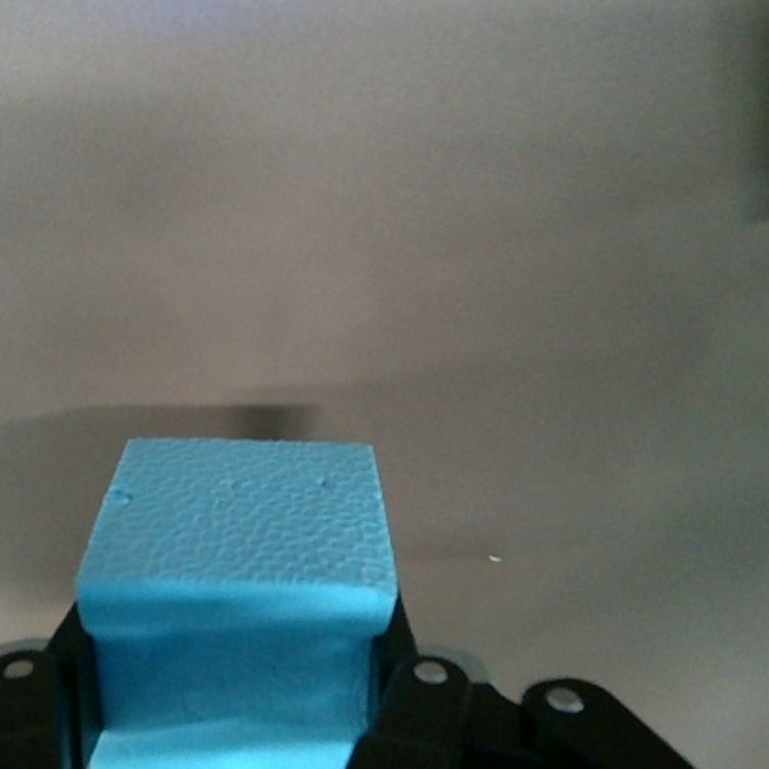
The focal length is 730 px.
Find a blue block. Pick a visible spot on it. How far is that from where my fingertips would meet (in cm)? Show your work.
Where the fingertips would meet: at (243, 629), depth ≈ 16.4 cm
Blue block: at (239, 571), depth ≈ 12.8 cm
Ahead = object depth − fingertip depth = 12.8 − 16.4 = -3.6 cm
Right of the fingertips ≈ 0.2 cm
Down from the fingertips ≈ -2.4 cm
Total distance = √(ahead² + right² + down²) = √((-3.6)² + 0.2² + (-2.4)²) = 4.3 cm
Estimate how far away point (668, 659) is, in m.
0.282
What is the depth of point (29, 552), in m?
0.234
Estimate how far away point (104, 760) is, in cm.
13.6
